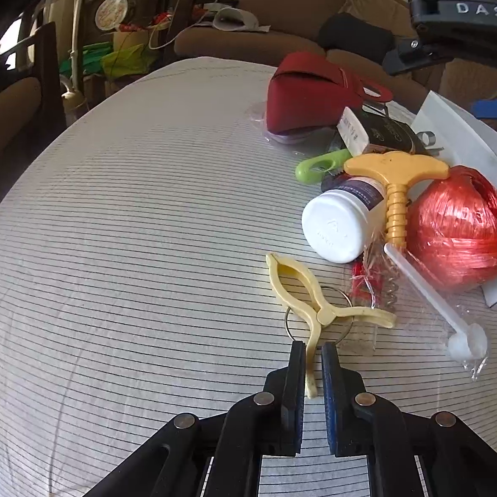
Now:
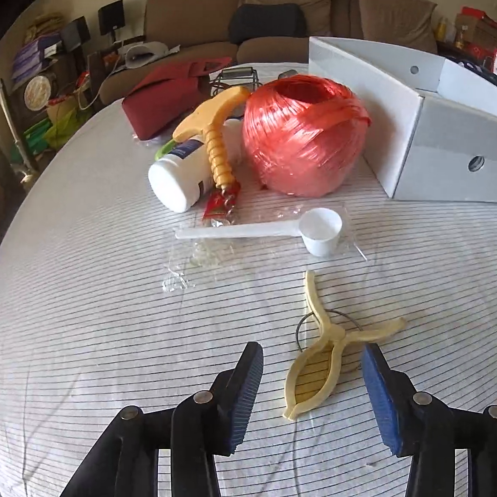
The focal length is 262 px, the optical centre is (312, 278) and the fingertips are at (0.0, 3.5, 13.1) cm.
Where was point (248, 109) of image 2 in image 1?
[446, 193]
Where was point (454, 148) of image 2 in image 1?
out of view
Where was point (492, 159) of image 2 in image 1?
out of view
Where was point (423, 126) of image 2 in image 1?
out of view
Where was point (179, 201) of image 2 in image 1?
[341, 252]
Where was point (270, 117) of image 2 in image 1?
[474, 223]
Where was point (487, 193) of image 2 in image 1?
out of view
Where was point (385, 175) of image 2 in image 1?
[491, 286]
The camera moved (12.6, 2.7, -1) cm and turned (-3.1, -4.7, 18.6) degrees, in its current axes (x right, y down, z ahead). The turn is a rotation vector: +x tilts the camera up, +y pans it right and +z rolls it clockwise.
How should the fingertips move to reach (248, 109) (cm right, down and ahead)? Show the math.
Same point in image 1: (446, 193)
Lens distortion: too large to triangulate
Estimated depth ≈ 15.5 cm
Right of the camera ≈ -4.6 cm
Down from the camera ≈ -12.2 cm
Offset = (right, down, depth) − fingertips = (-4.6, -12.2, 15.5) − (0.0, 3.5, 13.1) = (-4.6, -15.7, 2.4) cm
Would the fingertips close on that exact spot? no
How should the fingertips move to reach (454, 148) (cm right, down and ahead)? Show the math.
Same point in image 1: out of view, so can't triangulate
Estimated depth ≈ 17.3 cm
Right of the camera ≈ 11.8 cm
Down from the camera ≈ -10.7 cm
Offset = (right, down, depth) − fingertips = (11.8, -10.7, 17.3) − (0.0, 3.5, 13.1) = (11.8, -14.2, 4.2) cm
Would the fingertips close on that exact spot? no
